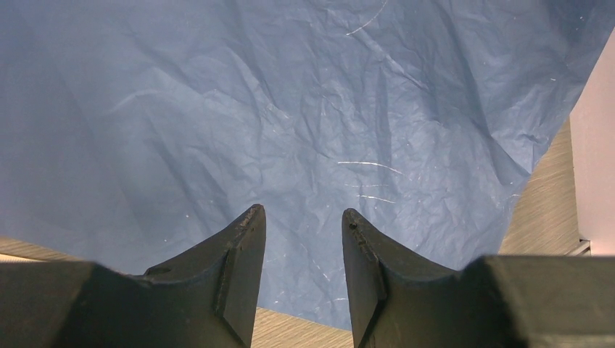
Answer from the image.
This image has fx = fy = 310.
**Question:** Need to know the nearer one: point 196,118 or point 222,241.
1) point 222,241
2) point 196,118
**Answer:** 1) point 222,241

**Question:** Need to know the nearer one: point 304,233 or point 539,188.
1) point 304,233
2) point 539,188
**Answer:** 1) point 304,233

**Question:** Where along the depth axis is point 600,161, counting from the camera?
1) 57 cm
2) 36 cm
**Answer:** 1) 57 cm

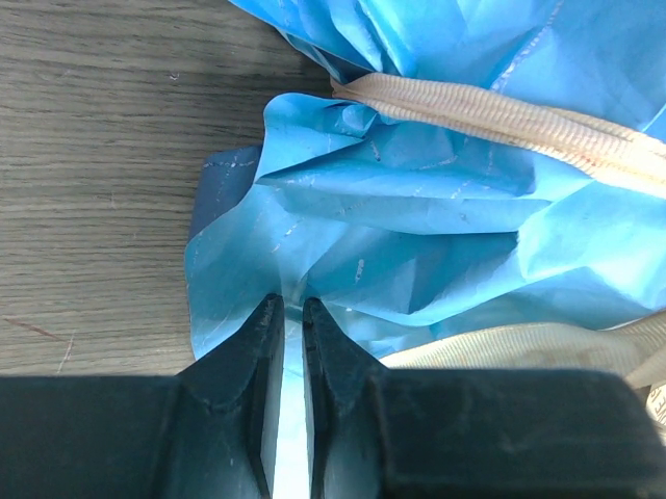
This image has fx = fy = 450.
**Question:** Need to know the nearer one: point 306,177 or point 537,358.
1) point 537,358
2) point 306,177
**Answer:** 2) point 306,177

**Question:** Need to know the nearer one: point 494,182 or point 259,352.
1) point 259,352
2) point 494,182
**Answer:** 1) point 259,352

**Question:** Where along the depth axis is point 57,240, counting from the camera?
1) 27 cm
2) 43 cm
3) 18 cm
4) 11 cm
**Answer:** 4) 11 cm

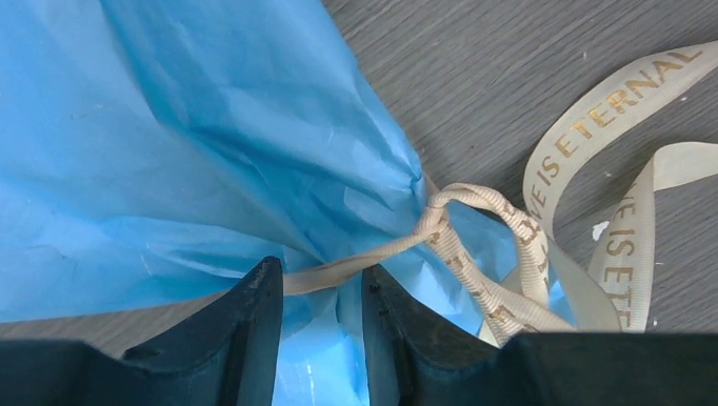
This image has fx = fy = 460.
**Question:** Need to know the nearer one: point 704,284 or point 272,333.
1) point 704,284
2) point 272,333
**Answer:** 2) point 272,333

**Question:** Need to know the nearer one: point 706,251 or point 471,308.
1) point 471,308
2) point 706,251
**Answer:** 1) point 471,308

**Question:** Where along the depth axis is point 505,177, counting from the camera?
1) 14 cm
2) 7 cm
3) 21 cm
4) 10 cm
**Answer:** 3) 21 cm

